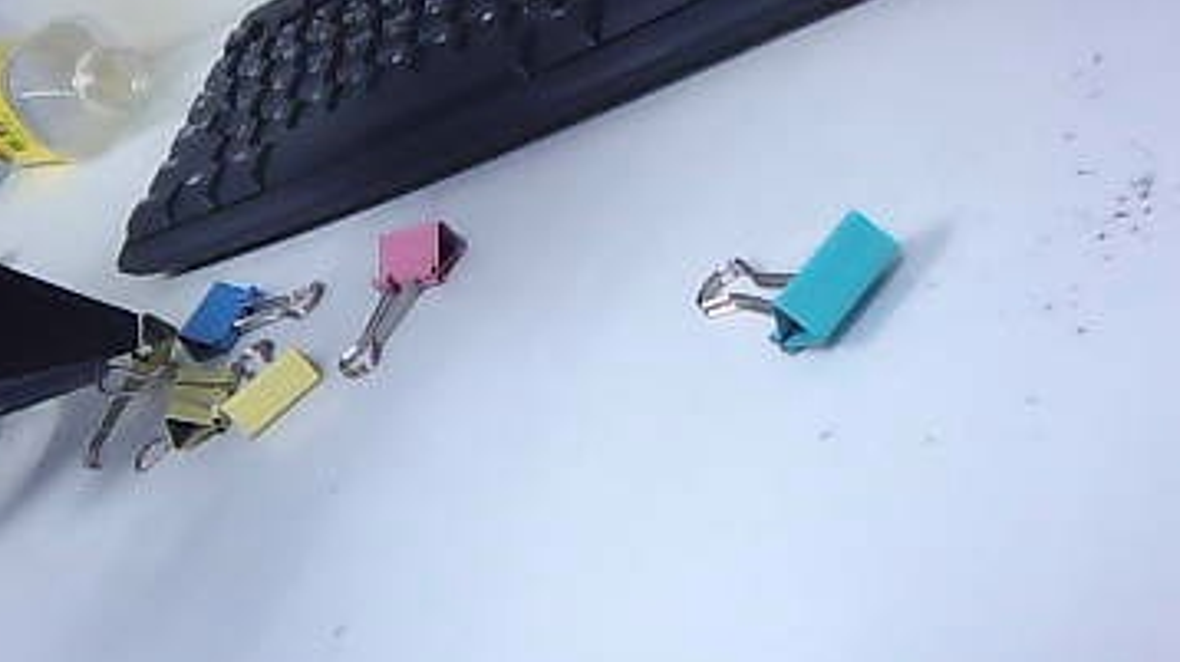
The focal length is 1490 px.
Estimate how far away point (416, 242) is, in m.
0.411
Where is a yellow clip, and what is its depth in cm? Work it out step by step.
Pixel: (285, 380)
Edge pixels: (239, 425), (309, 355)
Span in the image = sqrt((309 - 239)**2 + (425 - 355)**2) = 99 px
Physical span ~ 2.7 cm
Distance from the camera = focal length * physical span / span in the image = 1490 * 2.7 / 99 = 40.6 cm
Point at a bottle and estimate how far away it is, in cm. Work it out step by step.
Pixel: (51, 97)
Edge pixels: (27, 37), (73, 160)
Span in the image = sqrt((73 - 27)**2 + (160 - 37)**2) = 131 px
Physical span ~ 6.2 cm
Distance from the camera = focal length * physical span / span in the image = 1490 * 6.2 / 131 = 70.5 cm
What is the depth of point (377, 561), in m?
0.323
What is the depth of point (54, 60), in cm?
71.8
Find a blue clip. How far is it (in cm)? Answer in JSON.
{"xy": [822, 298], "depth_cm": 28.0}
